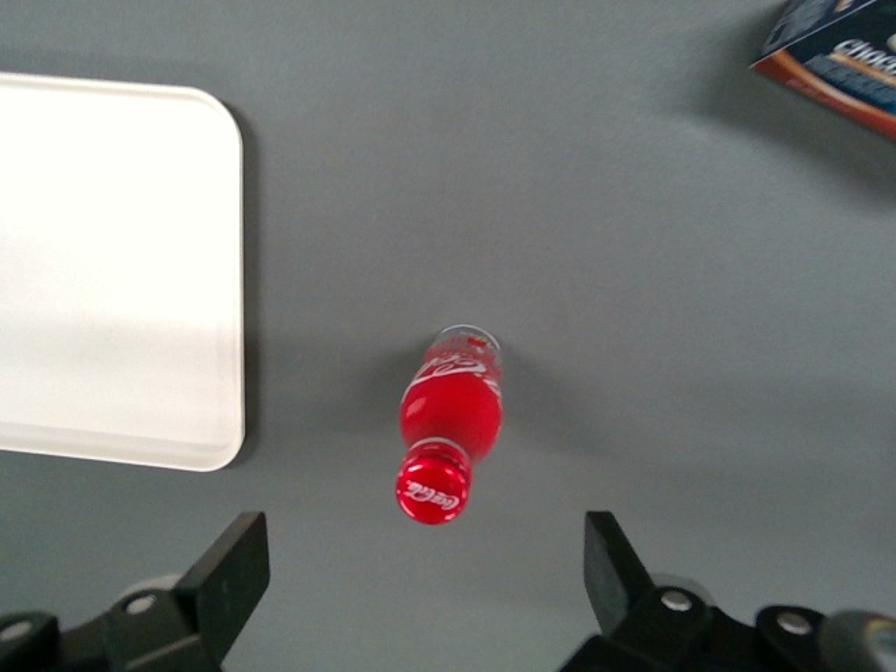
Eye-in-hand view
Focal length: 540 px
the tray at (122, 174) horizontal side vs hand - left
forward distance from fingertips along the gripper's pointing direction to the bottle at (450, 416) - 91 mm
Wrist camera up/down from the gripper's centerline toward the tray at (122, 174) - up
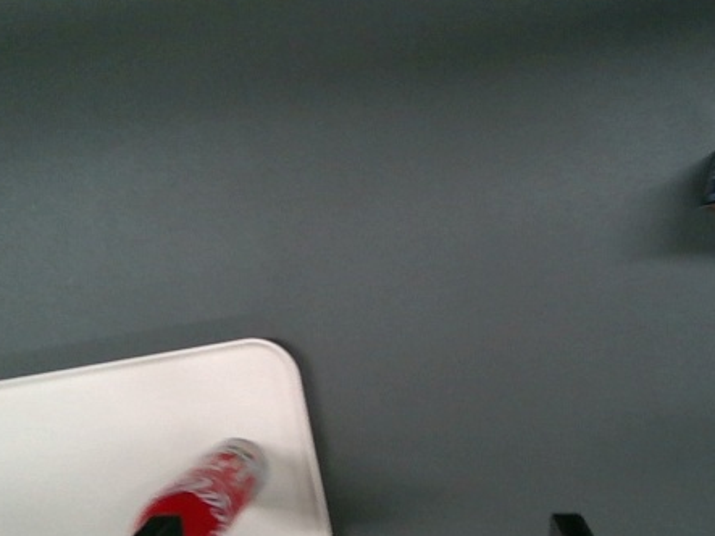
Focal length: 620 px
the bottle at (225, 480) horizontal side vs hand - left
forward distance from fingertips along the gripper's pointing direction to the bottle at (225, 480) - 264 mm
